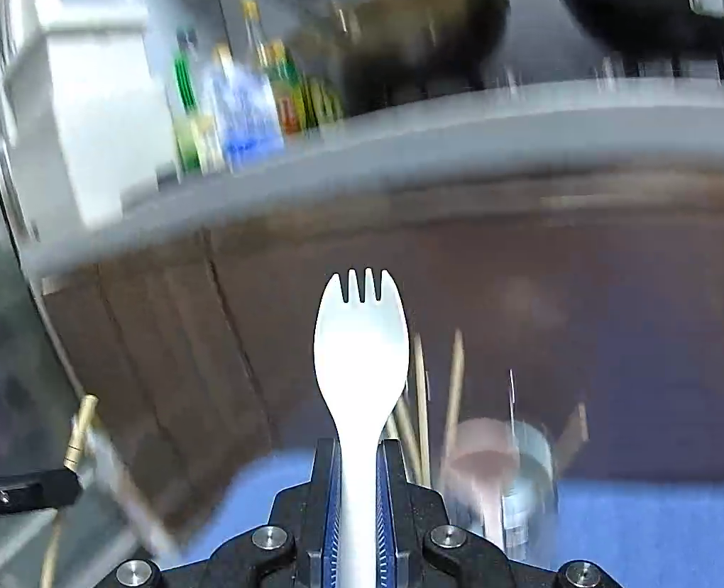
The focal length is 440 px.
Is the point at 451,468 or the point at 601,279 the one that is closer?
the point at 451,468

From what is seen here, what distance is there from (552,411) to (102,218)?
60.8 centimetres

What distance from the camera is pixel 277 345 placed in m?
0.444

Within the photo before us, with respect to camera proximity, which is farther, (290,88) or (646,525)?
(290,88)

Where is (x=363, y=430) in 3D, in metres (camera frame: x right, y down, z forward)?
(0.001, 0.037, 0.116)

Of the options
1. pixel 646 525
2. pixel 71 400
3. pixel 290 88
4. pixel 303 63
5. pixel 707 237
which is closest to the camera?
pixel 707 237

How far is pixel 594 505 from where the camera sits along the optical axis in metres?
0.319

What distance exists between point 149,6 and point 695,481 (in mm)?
1149

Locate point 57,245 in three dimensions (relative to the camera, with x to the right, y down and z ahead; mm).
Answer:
(-471, -89, 558)

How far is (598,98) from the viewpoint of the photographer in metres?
0.230

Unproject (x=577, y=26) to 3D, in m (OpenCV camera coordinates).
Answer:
(0.394, -0.508, 0.629)

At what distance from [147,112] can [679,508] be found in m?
0.863

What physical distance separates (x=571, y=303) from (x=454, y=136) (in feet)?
0.481

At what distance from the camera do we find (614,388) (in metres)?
0.306

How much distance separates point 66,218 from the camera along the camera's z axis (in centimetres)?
53.5

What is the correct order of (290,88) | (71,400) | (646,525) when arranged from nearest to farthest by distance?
(646,525), (290,88), (71,400)

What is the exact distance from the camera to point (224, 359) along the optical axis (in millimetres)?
490

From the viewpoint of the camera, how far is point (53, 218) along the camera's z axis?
1.820ft

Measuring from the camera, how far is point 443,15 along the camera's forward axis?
0.432m

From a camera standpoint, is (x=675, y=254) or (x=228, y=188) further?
(x=228, y=188)

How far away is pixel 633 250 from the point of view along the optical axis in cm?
26.3

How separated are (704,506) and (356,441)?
1.208ft

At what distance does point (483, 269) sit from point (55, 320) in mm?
758
